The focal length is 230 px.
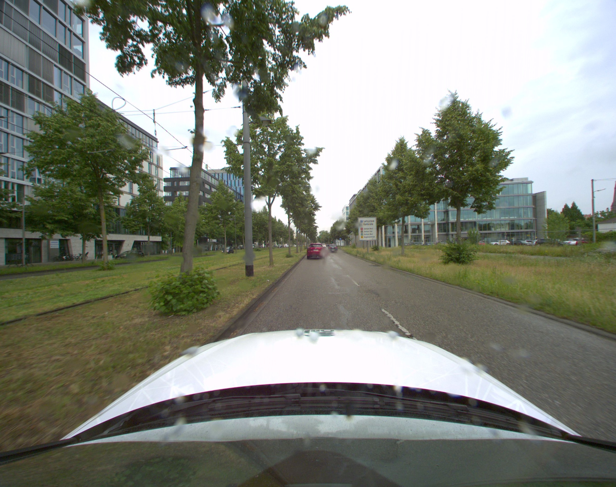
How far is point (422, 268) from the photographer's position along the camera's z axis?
460 inches

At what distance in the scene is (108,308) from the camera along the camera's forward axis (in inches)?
219

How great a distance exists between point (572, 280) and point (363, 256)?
17245mm

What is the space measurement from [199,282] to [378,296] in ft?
15.3

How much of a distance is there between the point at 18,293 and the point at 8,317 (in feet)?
15.3

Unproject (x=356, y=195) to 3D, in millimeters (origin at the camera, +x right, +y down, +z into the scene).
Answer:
(6841, -7133, 35517)

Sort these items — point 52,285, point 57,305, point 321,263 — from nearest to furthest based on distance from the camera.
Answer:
point 57,305, point 52,285, point 321,263

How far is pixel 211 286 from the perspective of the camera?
5032 mm

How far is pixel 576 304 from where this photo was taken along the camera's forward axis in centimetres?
471

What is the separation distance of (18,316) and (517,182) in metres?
92.0

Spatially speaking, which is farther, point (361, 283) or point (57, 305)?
point (361, 283)

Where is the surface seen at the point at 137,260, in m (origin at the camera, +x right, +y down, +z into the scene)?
(-23.21, 2.40, 30.63)

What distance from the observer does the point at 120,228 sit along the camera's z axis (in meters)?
33.6

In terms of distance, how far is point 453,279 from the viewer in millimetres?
8389

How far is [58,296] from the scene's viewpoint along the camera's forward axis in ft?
23.0

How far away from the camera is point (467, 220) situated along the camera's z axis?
68.1m

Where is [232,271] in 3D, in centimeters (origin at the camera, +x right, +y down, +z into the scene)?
(-454, 164, 1303)

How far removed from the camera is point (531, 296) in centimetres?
556

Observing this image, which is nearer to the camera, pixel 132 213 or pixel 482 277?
pixel 482 277

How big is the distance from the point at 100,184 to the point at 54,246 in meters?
30.7

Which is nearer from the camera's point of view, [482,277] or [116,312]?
[116,312]

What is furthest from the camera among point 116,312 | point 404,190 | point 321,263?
point 404,190

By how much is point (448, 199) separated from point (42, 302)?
2069 cm
